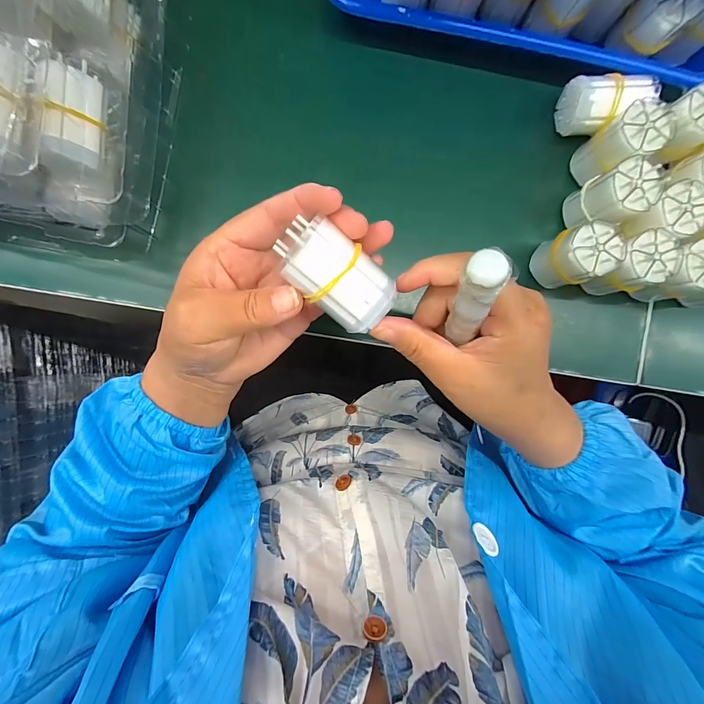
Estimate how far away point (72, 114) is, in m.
0.206
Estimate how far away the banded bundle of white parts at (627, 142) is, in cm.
26.7
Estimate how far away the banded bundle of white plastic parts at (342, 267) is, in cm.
18.0
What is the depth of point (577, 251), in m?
0.248
